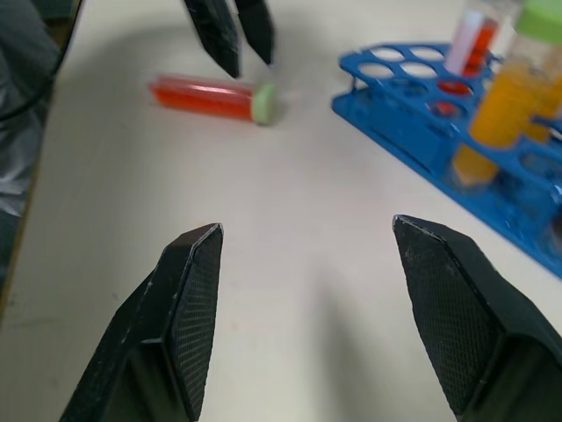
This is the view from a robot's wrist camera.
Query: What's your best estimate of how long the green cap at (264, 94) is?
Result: 3.4 cm
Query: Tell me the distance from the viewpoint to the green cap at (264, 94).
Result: 27.2 cm
